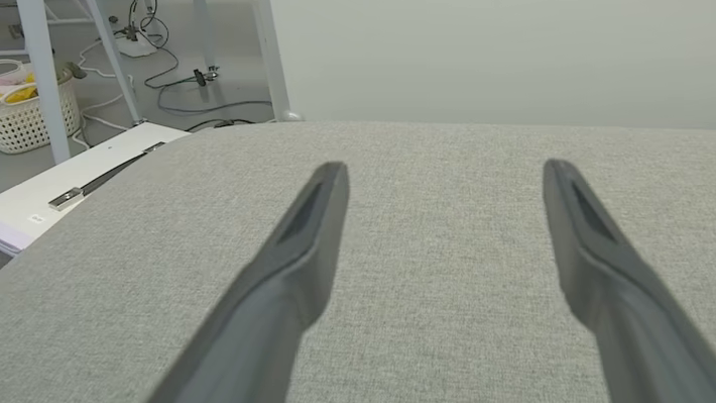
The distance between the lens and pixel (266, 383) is 7.1 cm.
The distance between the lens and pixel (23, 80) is 142.1 cm.
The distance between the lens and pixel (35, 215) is 78.5 cm.
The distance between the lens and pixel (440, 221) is 33.5 cm.
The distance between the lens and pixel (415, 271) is 30.1 cm.
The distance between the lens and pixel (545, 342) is 24.9 cm.
